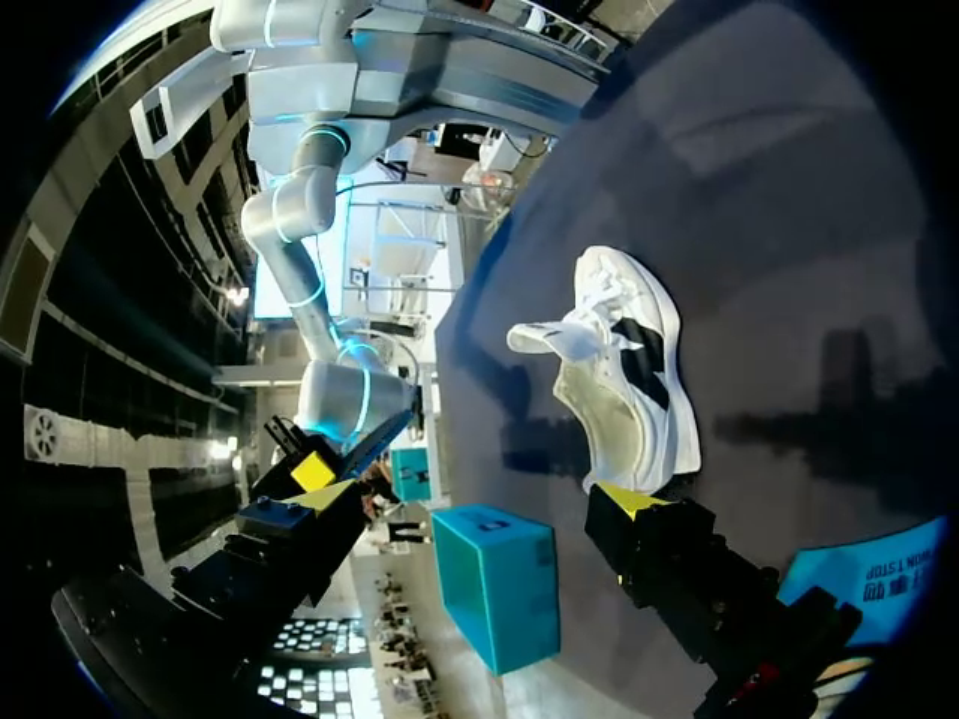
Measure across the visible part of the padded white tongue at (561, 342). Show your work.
Actual span ≈ 8.5 cm
Edges: (508, 342), (600, 342)
Span in pixels = 600 - 508 = 92 px
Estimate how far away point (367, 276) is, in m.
3.574
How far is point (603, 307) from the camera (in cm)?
28.9
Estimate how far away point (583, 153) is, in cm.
39.3
